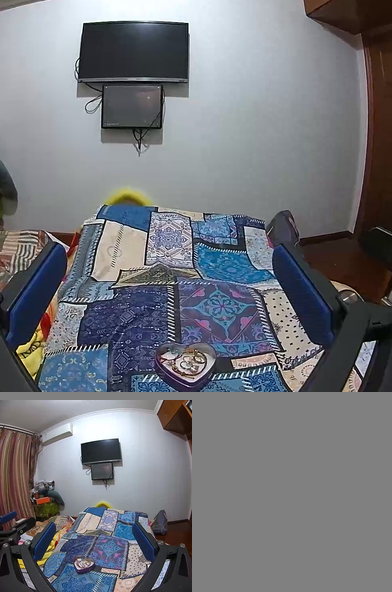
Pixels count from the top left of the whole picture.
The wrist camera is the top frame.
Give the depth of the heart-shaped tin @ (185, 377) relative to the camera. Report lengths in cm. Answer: 29.9 centimetres
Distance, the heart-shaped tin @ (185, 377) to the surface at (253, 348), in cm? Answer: 16.3 centimetres
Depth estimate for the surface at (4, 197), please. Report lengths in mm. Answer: 1430 millimetres
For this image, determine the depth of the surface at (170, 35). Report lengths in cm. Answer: 138.0 centimetres
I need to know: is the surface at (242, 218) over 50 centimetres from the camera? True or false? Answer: true
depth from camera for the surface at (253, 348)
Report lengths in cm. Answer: 40.3 centimetres
